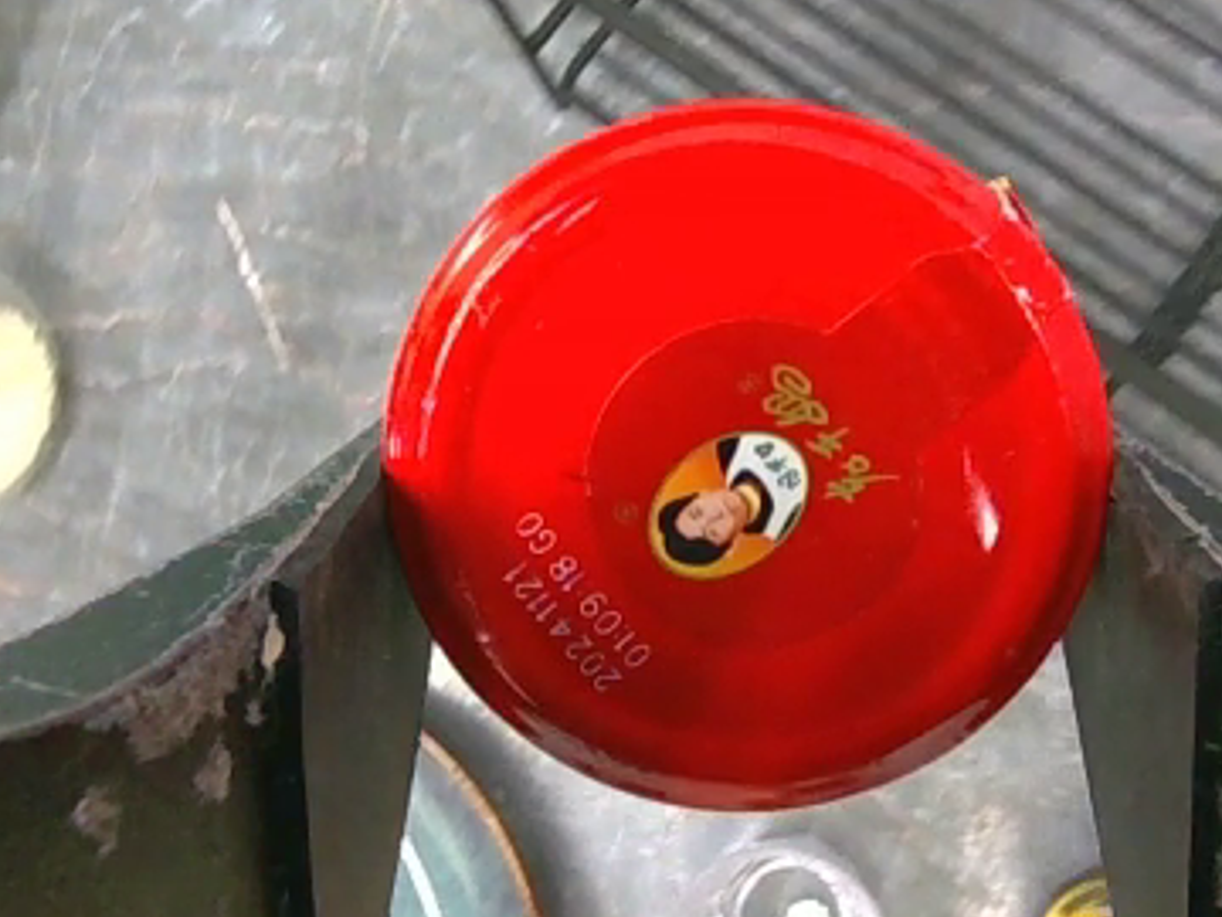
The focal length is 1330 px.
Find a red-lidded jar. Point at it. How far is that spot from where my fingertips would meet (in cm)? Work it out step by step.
Where the fingertips would meet: at (748, 440), depth ≈ 14.9 cm
Red-lidded jar: at (748, 426), depth ≈ 11.6 cm
Forward = object depth - fingertip depth = 11.6 - 14.9 = -3.3 cm
Right of the fingertips ≈ 0.1 cm
Down from the fingertips ≈ -0.5 cm
Distance = √(forward² + right² + down²) = √((-3.3)² + 0.1² + (-0.5)²) = 3.3 cm
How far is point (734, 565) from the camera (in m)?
0.12
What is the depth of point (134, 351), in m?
0.47
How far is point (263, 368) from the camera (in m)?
0.47
